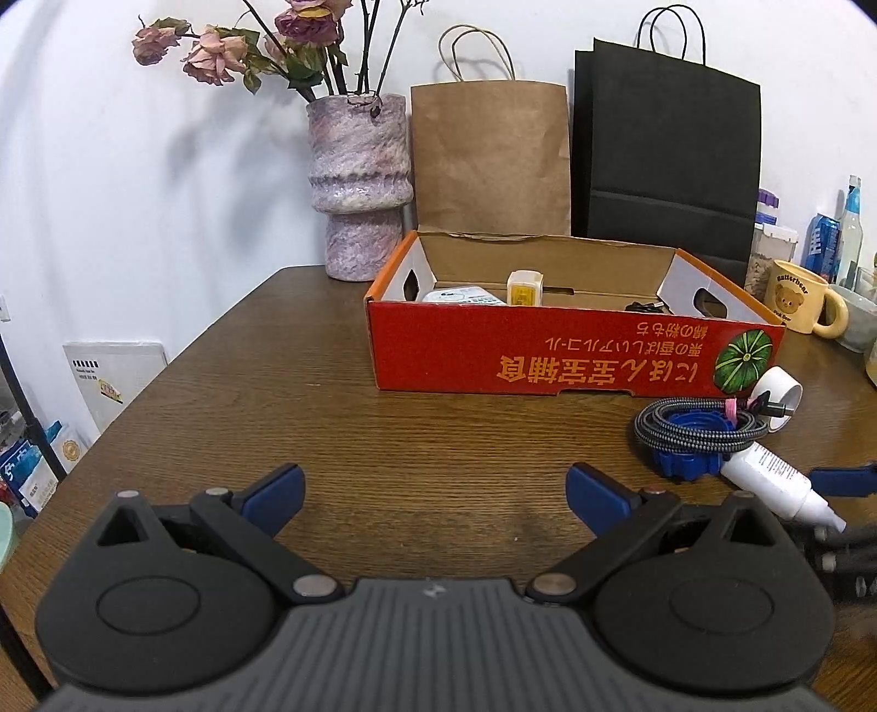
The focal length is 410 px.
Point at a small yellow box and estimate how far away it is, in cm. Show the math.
Pixel: (524, 288)
Opposite edges: (506, 287), (542, 289)
Span in the image = sqrt((542 - 506)**2 + (289 - 287)**2) = 36 px
True span ~ 3.4 cm
Distance from the camera = focal length * true span / span in the image = 410 * 3.4 / 36 = 38.7 cm
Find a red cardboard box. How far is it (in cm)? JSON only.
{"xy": [570, 350], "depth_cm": 26.3}
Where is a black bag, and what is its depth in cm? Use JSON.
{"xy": [665, 153], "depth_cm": 39.2}
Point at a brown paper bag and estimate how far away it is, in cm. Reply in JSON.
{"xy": [490, 159], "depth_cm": 46.5}
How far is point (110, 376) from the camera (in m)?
0.777
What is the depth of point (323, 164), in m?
0.430
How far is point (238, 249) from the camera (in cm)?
61.8
